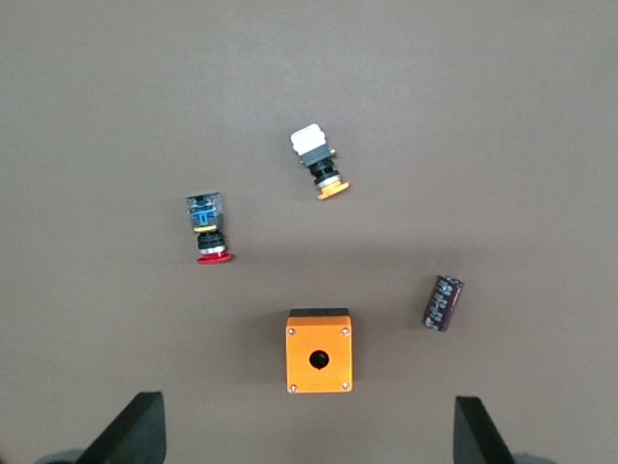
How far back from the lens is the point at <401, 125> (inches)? Roughly 21.9 in from the viewpoint.
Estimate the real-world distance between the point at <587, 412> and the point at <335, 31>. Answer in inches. Estimated: 22.2 in.
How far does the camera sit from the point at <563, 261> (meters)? That's 0.576 m.
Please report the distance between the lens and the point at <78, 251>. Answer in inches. That's 23.5 in.
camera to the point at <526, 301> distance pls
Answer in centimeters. I'd say 58.6 cm.
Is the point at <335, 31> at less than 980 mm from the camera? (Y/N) Y
